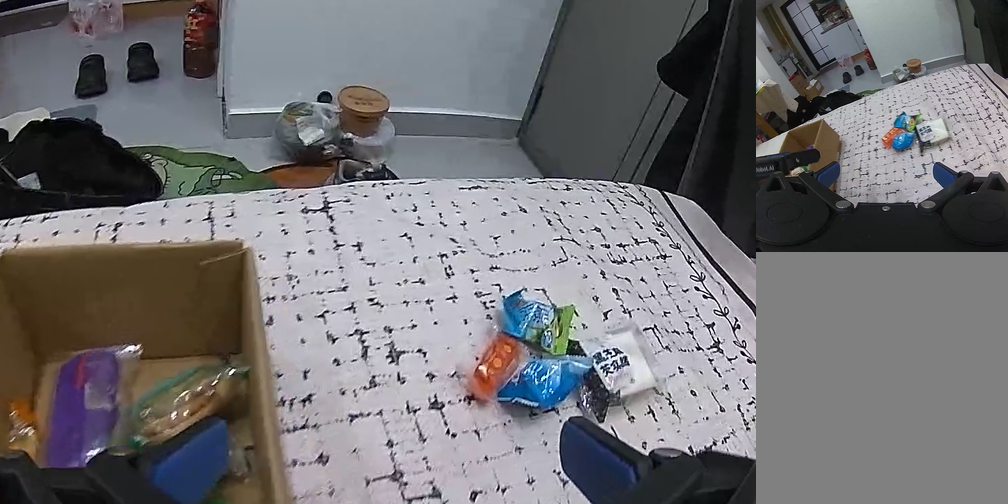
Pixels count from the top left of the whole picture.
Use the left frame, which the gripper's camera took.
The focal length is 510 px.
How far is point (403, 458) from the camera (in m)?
0.292
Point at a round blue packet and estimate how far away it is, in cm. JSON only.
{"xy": [542, 384], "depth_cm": 31.2}
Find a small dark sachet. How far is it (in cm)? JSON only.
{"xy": [595, 402], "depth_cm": 32.3}
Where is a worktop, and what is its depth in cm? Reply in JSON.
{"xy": [403, 267], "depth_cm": 39.9}
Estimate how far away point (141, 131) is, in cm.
126.1
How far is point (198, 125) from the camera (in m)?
1.319
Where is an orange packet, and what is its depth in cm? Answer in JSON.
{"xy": [494, 367], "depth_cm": 32.3}
